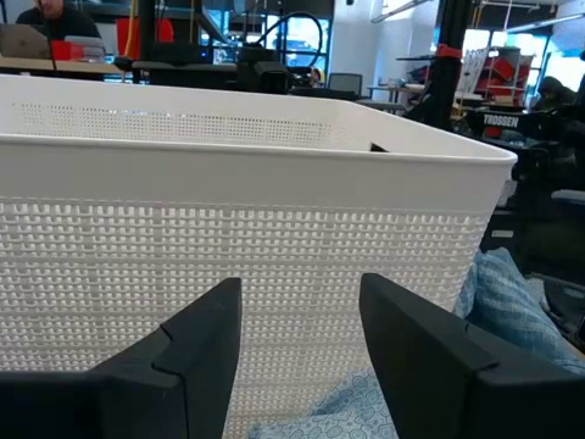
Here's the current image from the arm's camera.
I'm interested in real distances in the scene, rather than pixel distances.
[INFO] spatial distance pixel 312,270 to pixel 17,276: 12.9 centimetres
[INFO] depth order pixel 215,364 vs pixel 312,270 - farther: pixel 312,270
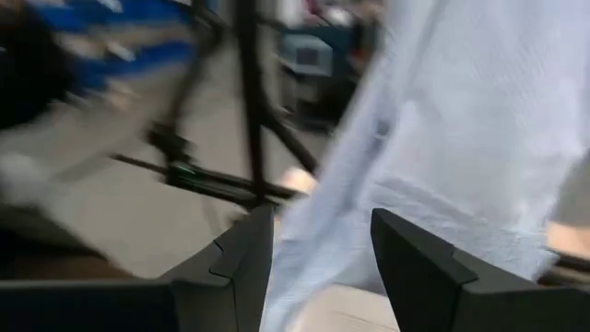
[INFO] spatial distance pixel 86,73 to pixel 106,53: 29.9 centimetres
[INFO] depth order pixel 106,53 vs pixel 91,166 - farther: pixel 106,53
